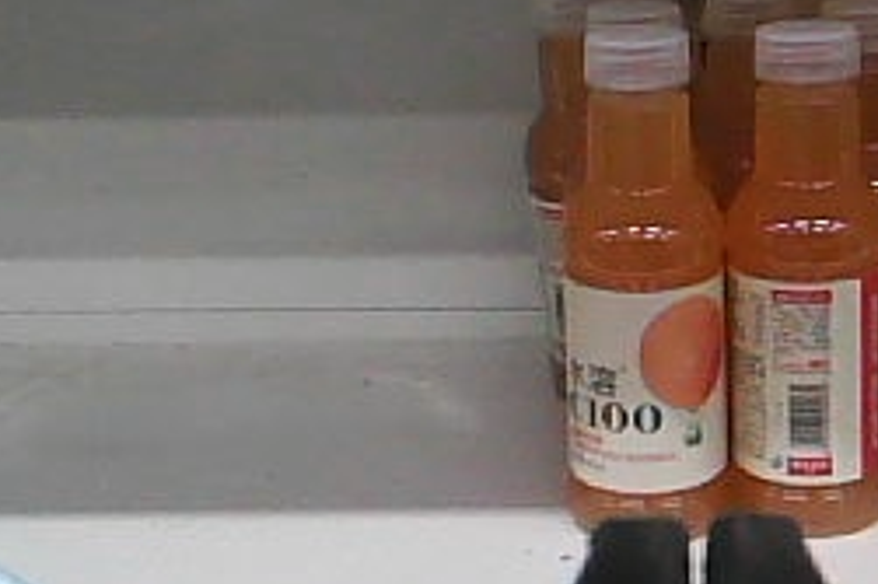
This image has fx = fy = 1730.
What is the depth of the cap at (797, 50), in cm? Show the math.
True size ≈ 3.8 cm
Opposite edges: (757, 50), (858, 50)
Size in pixels = 858 - 757 = 101 px
Distance = focal length × true size / size in pixels = 1730 × 3.8 / 101 = 65.1 cm
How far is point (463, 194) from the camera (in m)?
0.88
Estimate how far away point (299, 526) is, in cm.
69.5
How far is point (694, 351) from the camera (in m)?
0.65
